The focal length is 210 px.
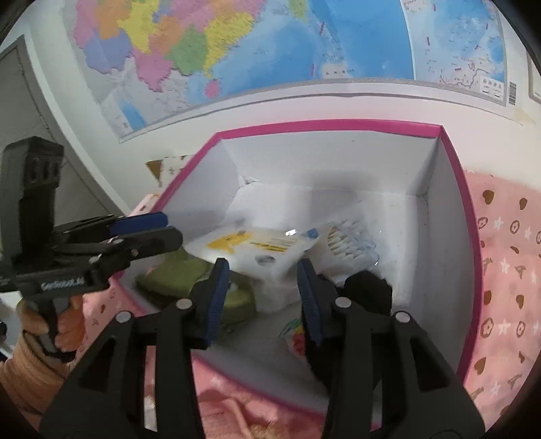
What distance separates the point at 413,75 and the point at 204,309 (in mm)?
259

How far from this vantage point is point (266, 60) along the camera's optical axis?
205 millimetres

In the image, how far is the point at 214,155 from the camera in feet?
0.931

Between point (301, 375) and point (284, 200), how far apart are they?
0.222 m

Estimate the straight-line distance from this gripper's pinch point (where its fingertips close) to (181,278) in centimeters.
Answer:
10.5

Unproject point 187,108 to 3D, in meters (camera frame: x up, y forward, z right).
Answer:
(0.187, 0.324, -0.137)

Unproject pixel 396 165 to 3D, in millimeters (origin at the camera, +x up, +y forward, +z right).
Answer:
(52, 197, 151)

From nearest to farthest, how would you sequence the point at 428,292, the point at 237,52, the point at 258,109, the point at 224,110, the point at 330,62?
the point at 428,292 → the point at 330,62 → the point at 237,52 → the point at 258,109 → the point at 224,110

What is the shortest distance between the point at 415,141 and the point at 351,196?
112 mm

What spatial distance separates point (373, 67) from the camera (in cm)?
15.5

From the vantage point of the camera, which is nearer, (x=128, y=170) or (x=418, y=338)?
(x=418, y=338)

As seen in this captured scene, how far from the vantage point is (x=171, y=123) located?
376 millimetres

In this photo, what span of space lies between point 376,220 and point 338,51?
19.5 centimetres

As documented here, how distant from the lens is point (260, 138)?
0.847 ft

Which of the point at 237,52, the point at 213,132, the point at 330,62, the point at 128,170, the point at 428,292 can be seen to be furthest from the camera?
the point at 128,170

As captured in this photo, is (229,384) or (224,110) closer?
(229,384)

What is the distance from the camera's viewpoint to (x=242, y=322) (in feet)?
0.634

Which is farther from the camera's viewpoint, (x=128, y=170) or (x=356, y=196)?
(x=128, y=170)

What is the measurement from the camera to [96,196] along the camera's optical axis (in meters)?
1.047

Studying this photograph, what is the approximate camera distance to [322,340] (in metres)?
0.063

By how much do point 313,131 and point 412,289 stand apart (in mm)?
199

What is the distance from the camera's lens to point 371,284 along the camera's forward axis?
0.119 metres

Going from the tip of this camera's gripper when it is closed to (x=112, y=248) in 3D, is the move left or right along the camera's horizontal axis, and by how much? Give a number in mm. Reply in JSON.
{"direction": "left", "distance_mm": 95}

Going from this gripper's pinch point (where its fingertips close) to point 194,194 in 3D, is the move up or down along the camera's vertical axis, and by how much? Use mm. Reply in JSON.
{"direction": "up", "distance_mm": 60}

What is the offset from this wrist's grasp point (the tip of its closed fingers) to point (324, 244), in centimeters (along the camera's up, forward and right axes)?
(0.3, 7.7, 6.1)

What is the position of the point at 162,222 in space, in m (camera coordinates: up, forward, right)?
(-0.010, 0.187, -0.098)

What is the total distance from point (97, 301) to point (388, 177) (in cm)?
52.3
